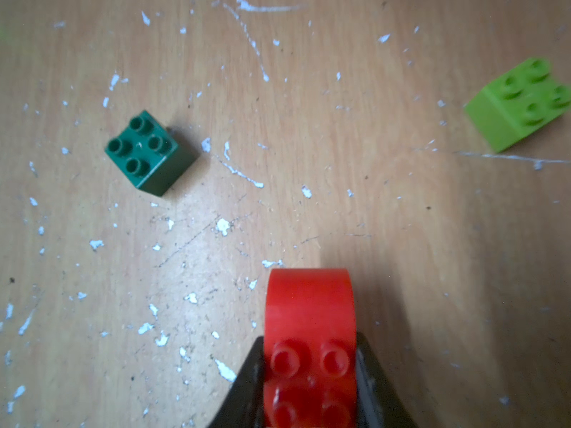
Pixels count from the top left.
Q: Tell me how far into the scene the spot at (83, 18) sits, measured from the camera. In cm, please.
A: Somewhere near 18.9 cm.
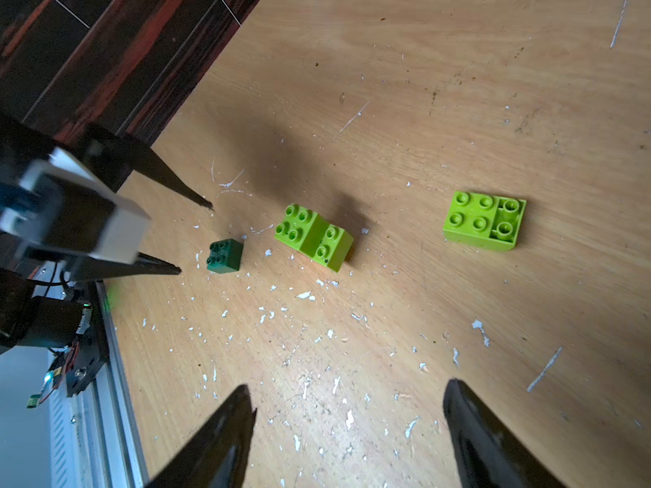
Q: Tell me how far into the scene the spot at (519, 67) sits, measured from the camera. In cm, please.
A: Somewhere near 23.1 cm.
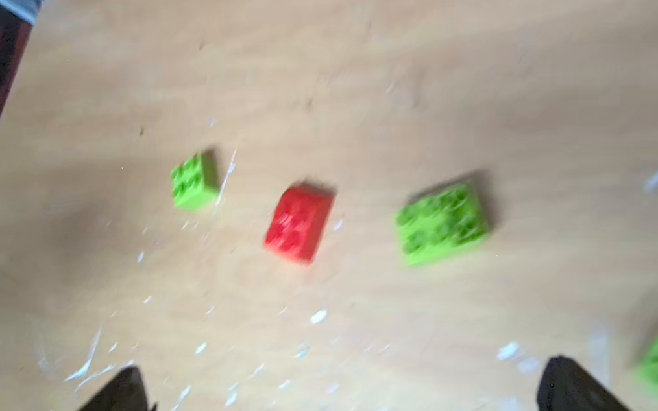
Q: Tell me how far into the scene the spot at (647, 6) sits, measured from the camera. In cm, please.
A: Somewhere near 23.8 cm.
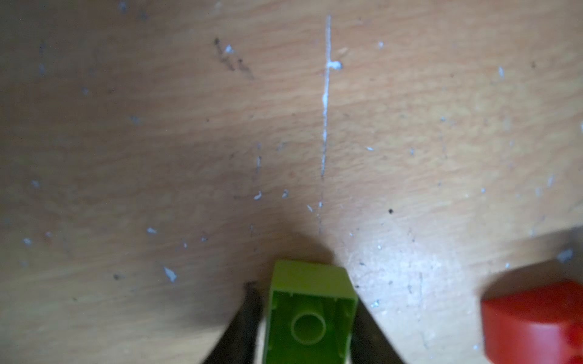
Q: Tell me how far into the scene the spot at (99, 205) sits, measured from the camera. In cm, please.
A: Somewhere near 9.0 cm.
